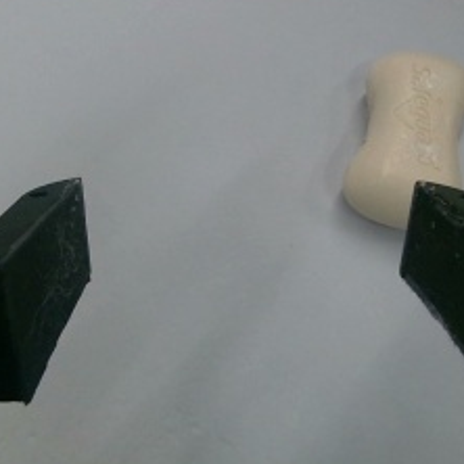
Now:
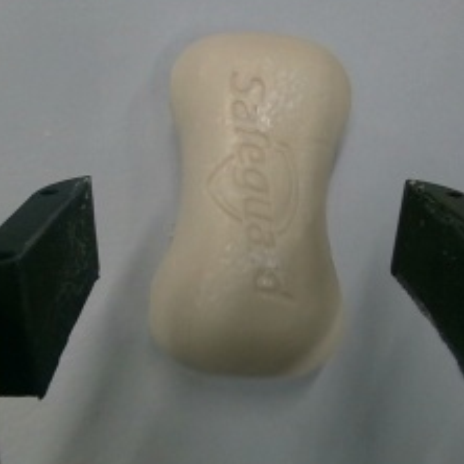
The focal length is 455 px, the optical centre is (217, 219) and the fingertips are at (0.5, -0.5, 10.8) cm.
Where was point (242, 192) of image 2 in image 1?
[414, 116]
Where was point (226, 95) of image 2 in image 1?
[409, 72]
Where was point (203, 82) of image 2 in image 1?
[395, 65]
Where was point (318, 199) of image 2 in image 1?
[456, 132]
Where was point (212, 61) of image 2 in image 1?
[400, 58]
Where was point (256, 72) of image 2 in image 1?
[426, 65]
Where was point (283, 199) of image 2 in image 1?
[437, 124]
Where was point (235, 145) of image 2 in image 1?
[412, 96]
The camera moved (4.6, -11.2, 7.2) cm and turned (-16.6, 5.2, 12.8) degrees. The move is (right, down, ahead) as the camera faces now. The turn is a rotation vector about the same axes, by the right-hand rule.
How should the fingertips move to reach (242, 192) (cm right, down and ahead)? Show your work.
Match in image 1: (414, 116)
Lens distortion: small
Without the rotation = (414, 116) rotated by (16.6, -5.2, -12.8) degrees = (343, -72)
Shift in y = -72 − 192 = -264 px
Pixels from centre = -72 − 219 = -291 px
Depth = (focal length × move down − pixels from centre × move ahead) ÷ shift = (455 × (-11.2) − (-291) × 7.2) ÷ (-264) = (-5096 − (-2095.2)) ÷ (-264) = -3000.8 ÷ (-264) = 11.4 cm
Right of the camera = (x − centre x) × depth ÷ focal length = (242 − 217) × 11.4 ÷ 455 = 0.6 cm
Down from the camera = (y − centre y) × depth ÷ focal length = (192 − 219) × 11.4 ÷ 455 = -0.7 cm
Offset = (right, down, depth) − fingertips = (0.6, -0.7, 11.4) − (0.5, -0.5, 10.8) = (0.1, -0.2, 0.6) cm
Between the fingers? maybe
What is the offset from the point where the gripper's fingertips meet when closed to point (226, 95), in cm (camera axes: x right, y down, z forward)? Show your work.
Match in image 1: (409, 72)
Lens distortion: small
Without the rotation = (409, 72) rotated by (16.6, -5.2, -12.8) degrees = (332, -127)
Shift in y = -127 − 95 = -222 px
Pixels from centre = -127 − 219 = -346 px
Depth = (focal length × move down − pixels from centre × move ahead) ÷ shift = (455 × (-11.2) − (-346) × 7.2) ÷ (-222) = (-5096 − (-2491.2)) ÷ (-222) = -2604.8 ÷ (-222) = 11.7 cm
Right of the camera = (x − centre x) × depth ÷ focal length = (226 − 217) × 11.7 ÷ 455 = 0.2 cm
Down from the camera = (y − centre y) × depth ÷ focal length = (95 − 219) × 11.7 ÷ 455 = -3.2 cm
Offset = (right, down, depth) − fingertips = (0.2, -3.2, 11.7) − (0.5, -0.5, 10.8) = (-0.3, -2.7, 0.9) cm
Between the fingers? no
